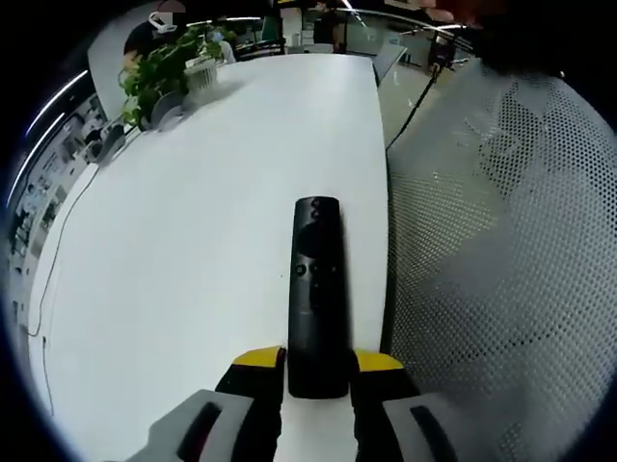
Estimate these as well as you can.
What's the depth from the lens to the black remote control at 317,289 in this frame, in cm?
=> The camera is 12.1 cm from the black remote control at 317,289.
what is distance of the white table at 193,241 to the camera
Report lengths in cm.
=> Estimated at 16.5 cm.
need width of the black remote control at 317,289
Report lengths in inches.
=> My estimate is 1.5 in.
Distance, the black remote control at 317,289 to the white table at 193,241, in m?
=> Looks like 0.129 m.
